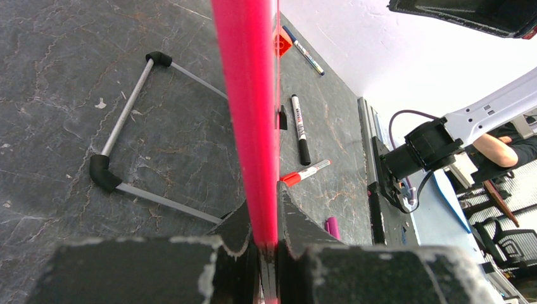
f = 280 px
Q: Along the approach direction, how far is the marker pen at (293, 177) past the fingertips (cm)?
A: 10.1 cm
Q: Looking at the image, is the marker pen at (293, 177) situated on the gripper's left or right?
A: Right
